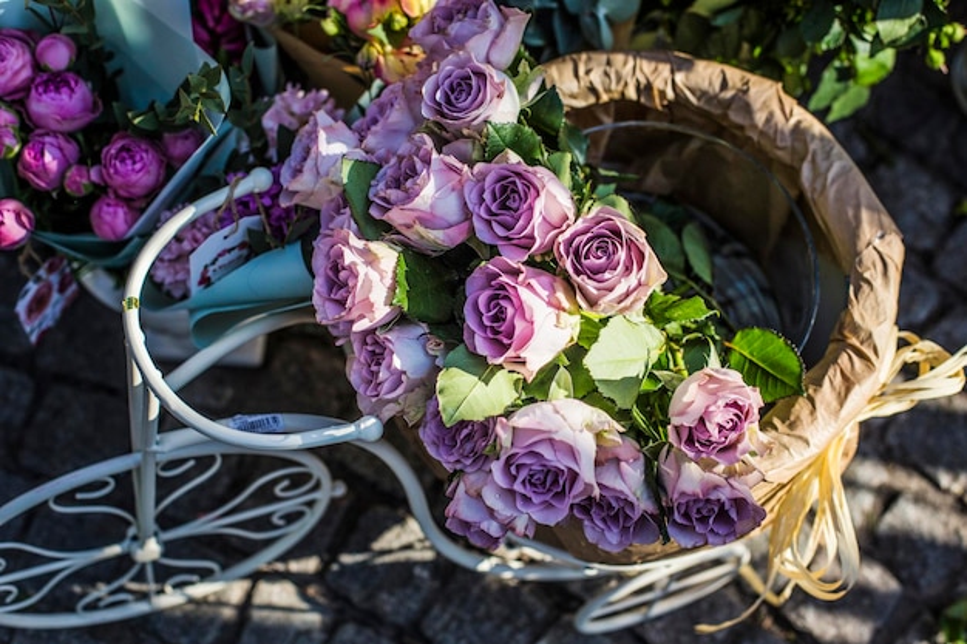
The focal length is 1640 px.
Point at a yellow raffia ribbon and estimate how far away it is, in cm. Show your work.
Position in the image: (825, 491)
Edge pixels: (714, 630), (933, 343)
Apparent span = sqrt((933 - 714)^2 + (630 - 343)^2) = 361 px
Physical span ≈ 19.7 cm
Distance from the camera = focal length * physical span / apparent span = 1640 * 19.7 / 361 = 89.5 cm
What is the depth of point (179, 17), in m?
0.895
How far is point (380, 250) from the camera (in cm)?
77.0
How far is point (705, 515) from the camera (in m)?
0.790
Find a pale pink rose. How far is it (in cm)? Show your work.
Position in the image: (518, 315)
Edge pixels: (465, 284), (569, 345)
Apparent span = sqrt((569 - 465)^2 + (345 - 284)^2) = 121 px
Physical span ≈ 5.5 cm
Distance from the camera = focal length * physical span / apparent span = 1640 * 5.5 / 121 = 74.5 cm
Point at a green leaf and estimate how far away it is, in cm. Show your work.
Position in the image: (623, 359)
Edge pixels: (609, 397), (638, 322)
Apparent span = sqrt((638 - 609)^2 + (397 - 322)^2) = 80 px
Physical span ≈ 3.8 cm
Distance from the camera = focal length * physical span / apparent span = 1640 * 3.8 / 80 = 77.9 cm
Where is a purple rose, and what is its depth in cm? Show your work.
Position in the image: (546, 459)
Edge pixels: (504, 513), (589, 405)
Apparent span = sqrt((589 - 504)^2 + (513 - 405)^2) = 137 px
Physical span ≈ 6.4 cm
Distance from the camera = focal length * physical span / apparent span = 1640 * 6.4 / 137 = 76.6 cm
